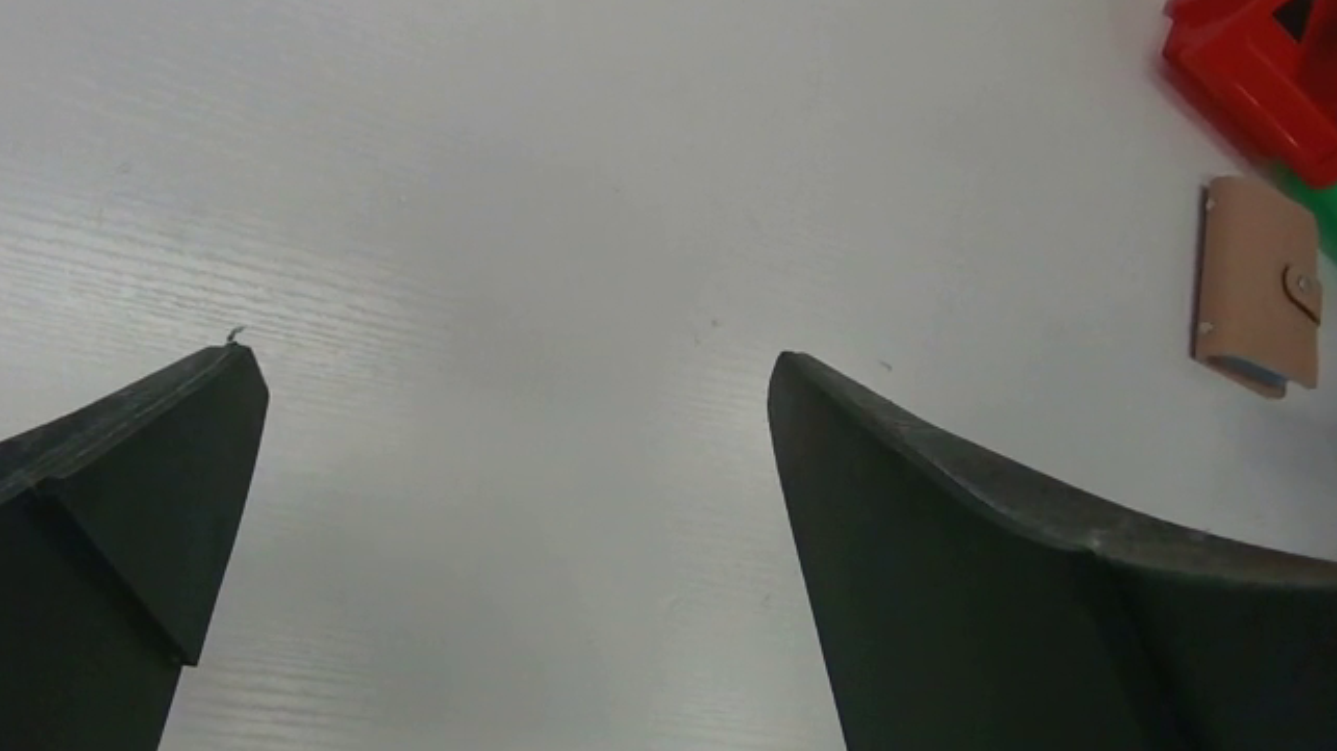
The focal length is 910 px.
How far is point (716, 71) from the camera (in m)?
0.399
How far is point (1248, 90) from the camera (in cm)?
48.8
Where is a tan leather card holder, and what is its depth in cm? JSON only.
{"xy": [1259, 296], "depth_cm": 47.9}
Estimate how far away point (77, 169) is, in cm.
29.8
